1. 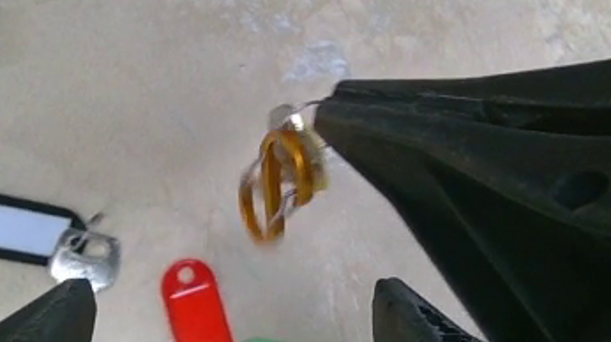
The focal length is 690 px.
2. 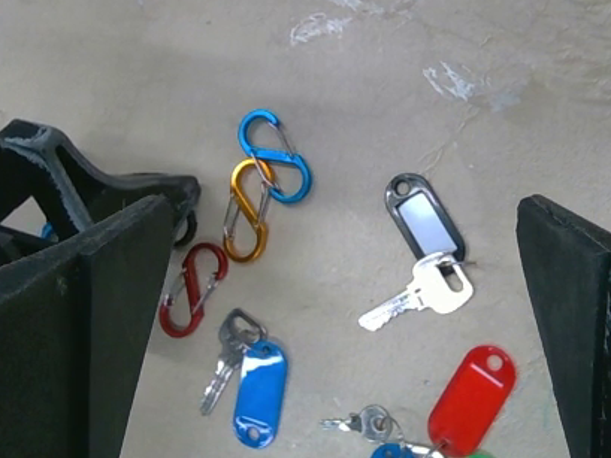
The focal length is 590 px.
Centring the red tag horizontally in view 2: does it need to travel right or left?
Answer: Left.
